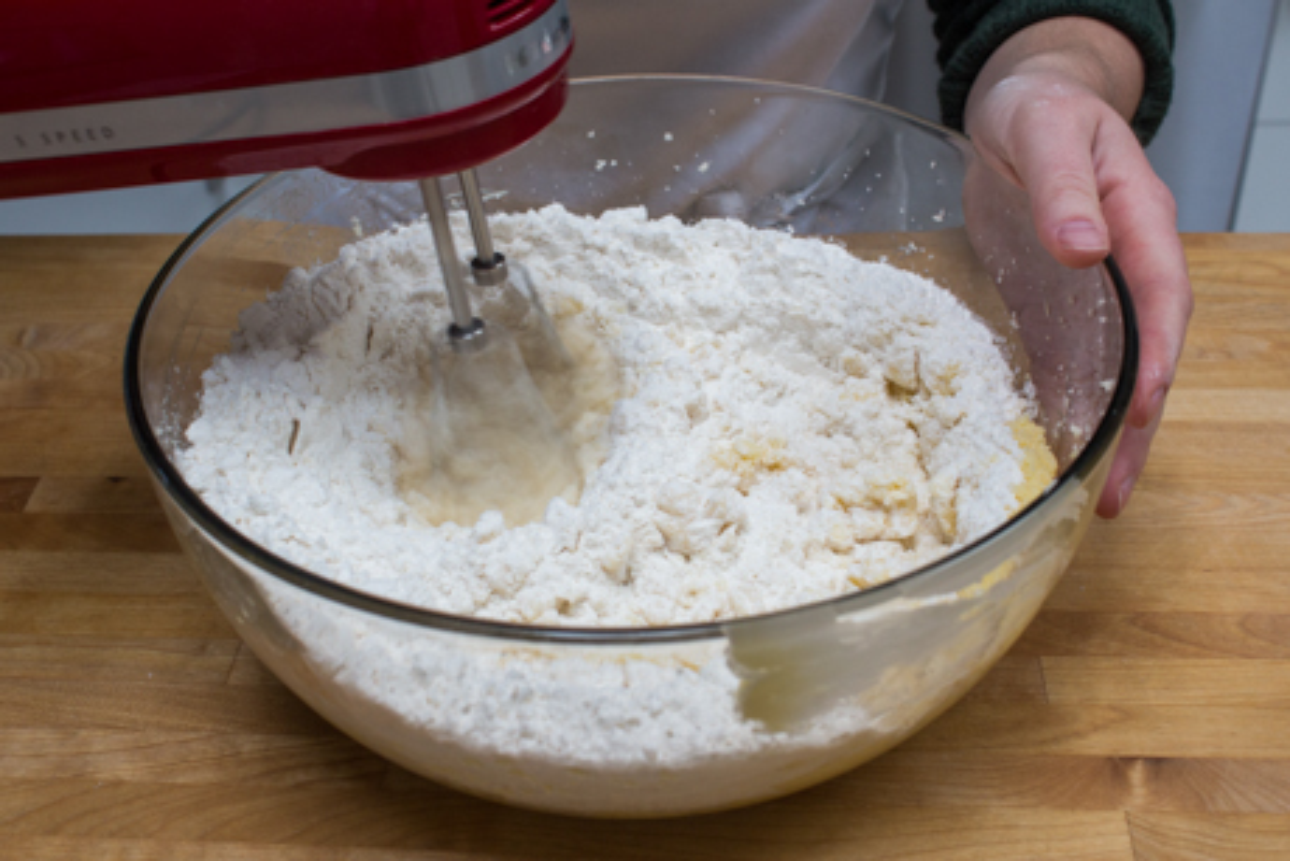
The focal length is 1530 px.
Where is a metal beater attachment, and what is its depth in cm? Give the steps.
Pixel: (486, 413)
Endpoints: (433, 180), (514, 523)
Size in pixels = √((514 - 433)² + (523 - 180)²) = 352 px
Physical size ≈ 11.5 cm
Distance from the camera = focal length × physical size / size in pixels = 1530 × 11.5 / 352 = 50.0 cm
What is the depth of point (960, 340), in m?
0.509
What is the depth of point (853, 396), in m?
0.501
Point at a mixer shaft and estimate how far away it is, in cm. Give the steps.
Pixel: (450, 265)
Endpoints: (427, 178), (466, 340)
Size in pixels = √((466 - 427)² + (340 - 178)²) = 167 px
Physical size ≈ 5.4 cm
Distance from the camera = focal length × physical size / size in pixels = 1530 × 5.4 / 167 = 49.5 cm
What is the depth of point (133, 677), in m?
0.483
